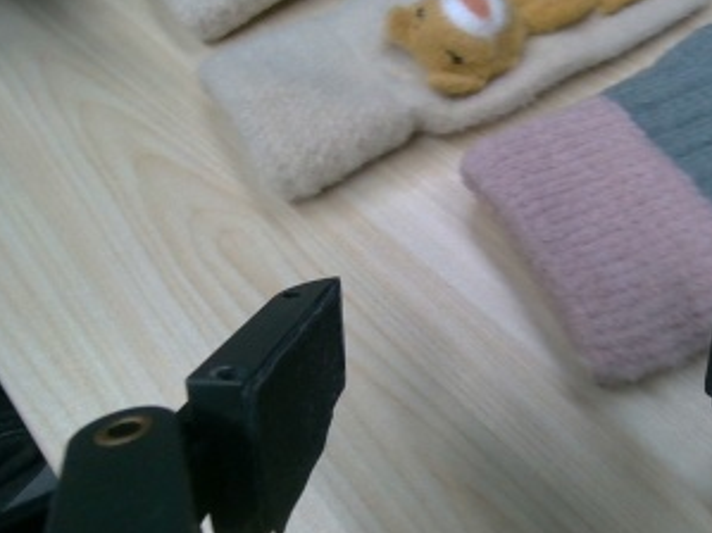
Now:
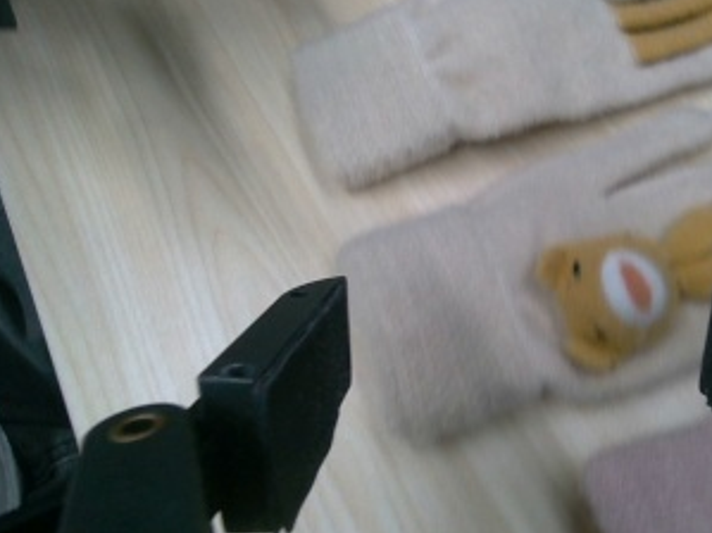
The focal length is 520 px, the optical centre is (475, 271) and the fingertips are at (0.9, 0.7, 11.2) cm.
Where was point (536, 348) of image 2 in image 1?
[402, 92]
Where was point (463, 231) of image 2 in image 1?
[316, 28]
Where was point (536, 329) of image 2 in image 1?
[398, 79]
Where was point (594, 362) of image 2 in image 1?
[455, 83]
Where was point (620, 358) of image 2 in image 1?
[480, 77]
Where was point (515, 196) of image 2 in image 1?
out of view
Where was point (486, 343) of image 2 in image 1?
[352, 98]
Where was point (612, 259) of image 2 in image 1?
out of view
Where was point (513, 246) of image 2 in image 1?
[364, 25]
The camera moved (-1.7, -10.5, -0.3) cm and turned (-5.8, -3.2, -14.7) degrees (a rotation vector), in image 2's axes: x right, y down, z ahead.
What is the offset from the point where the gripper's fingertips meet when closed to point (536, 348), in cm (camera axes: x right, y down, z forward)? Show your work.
Match in image 1: (402, 92)
Lens distortion: small
Without the rotation = (402, 92) rotated by (5.8, 3.2, 14.7) degrees = (485, 22)
Shift in y = 22 - 348 = -326 px
Pixels from centre = 22 - 271 = -249 px
Depth = (focal length * move down - pixels from centre * move ahead) / shift = (520 * (-10.5) - (-249) * (-0.3)) / (-326) = (-5460 - 74.7) / (-326) = -5534.7 / (-326) = 17.0 cm
Right of the camera = (x - centre x) * depth / focal length = (536 - 475) * 17.0 / 520 = 2.0 cm
Down from the camera = (y - centre y) * depth / focal length = (348 - 271) * 17.0 / 520 = 2.5 cm
Offset = (right, down, depth) - fingertips = (2.0, 2.5, 17.0) - (0.9, 0.7, 11.2) = (1.1, 1.8, 5.8) cm
Between the fingers? no
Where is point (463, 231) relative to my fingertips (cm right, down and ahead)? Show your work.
Match in image 1: (316, 28)
Lens distortion: small
Without the rotation = (316, 28) rotated by (5.8, 3.2, 14.7) degrees = (415, -67)
Shift in y = -67 - 231 = -298 px
Pixels from centre = -67 - 271 = -338 px
Depth = (focal length * move down - pixels from centre * move ahead) / shift = (520 * (-10.5) - (-338) * (-0.3)) / (-298) = (-5460 - 101.4) / (-298) = -5561.4 / (-298) = 18.7 cm
Right of the camera = (x - centre x) * depth / focal length = (463 - 475) * 18.7 / 520 = -0.4 cm
Down from the camera = (y - centre y) * depth / focal length = (231 - 271) * 18.7 / 520 = -1.4 cm
Offset = (right, down, depth) - fingertips = (-0.4, -1.4, 18.7) - (0.9, 0.7, 11.2) = (-1.3, -2.1, 7.5) cm
Between the fingers? no
